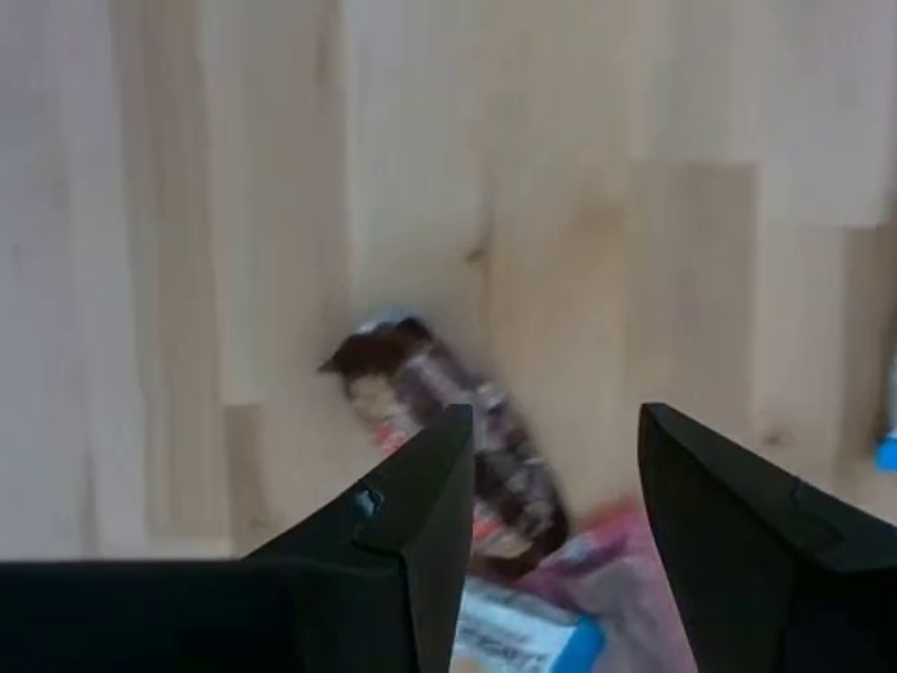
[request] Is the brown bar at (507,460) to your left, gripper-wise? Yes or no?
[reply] Yes.
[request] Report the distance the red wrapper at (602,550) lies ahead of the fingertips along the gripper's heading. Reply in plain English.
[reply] 0.075 m ahead.
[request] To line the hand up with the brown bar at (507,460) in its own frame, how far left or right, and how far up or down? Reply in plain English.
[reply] It's 0.013 m left and 0.053 m down.
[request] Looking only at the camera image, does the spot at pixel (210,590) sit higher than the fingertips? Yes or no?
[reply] No.
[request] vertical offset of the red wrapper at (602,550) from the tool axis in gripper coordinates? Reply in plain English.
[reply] You'd move 0.089 m down.
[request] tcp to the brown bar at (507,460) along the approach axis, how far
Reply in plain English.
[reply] 0.075 m or so.
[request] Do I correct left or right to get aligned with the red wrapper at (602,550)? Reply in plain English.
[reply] It's right for the red wrapper at (602,550).
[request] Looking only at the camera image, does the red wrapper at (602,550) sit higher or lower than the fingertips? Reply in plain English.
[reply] The red wrapper at (602,550) is lower in the camera image.
